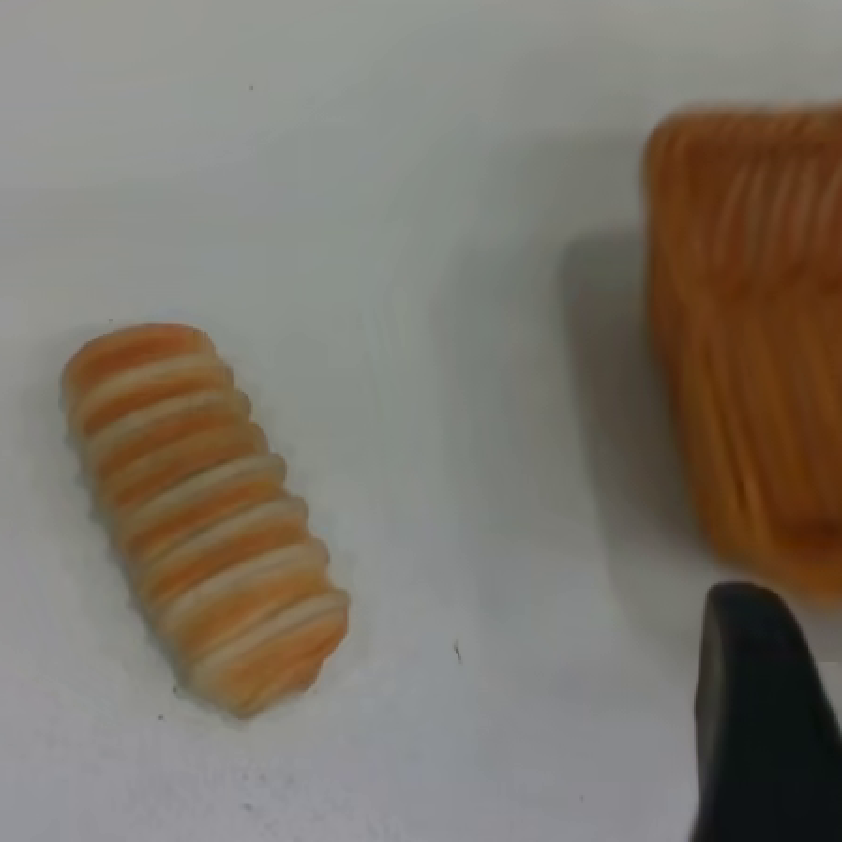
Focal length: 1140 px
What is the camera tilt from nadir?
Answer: 29 degrees
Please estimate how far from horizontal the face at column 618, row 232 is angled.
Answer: 0 degrees
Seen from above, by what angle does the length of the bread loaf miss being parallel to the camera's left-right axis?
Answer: 63 degrees
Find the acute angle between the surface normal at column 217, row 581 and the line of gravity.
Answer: 14 degrees
